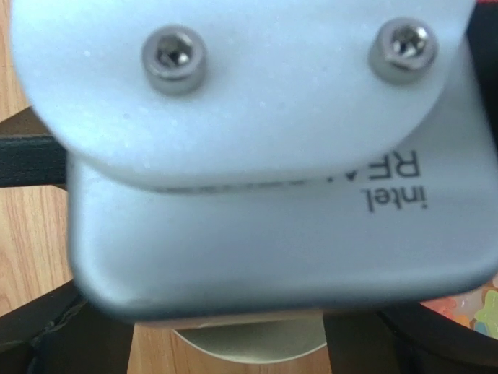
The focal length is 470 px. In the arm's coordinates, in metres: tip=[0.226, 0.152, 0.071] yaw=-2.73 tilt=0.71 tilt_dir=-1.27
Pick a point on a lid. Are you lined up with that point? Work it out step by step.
Lid: pixel (253, 343)
Where the gripper would land if lowered straight down: (218, 221)
Gap right in the image ≈ 0.008 m
Gap up in the image ≈ -0.030 m
Image right, in the arm's axes = (cos(yaw), sin(yaw)) = (cos(-2.73), sin(-2.73)) = (-0.916, -0.400)
Image up, in the arm's axes = (-sin(yaw), cos(yaw)) = (0.400, -0.916)
Move = gap right × image right + gap up × image up = 0.008 × (-0.916, -0.400) + (-0.030) × (0.400, -0.916) = (-0.019, 0.024) m
New position = tip + move = (0.226, 0.152) + (-0.019, 0.024) = (0.207, 0.176) m
Distance to move = √((-0.019)² + 0.024²) = 0.031 m
Lined up (within 0.02 m)? 0.031 ≥ 0.02, so no
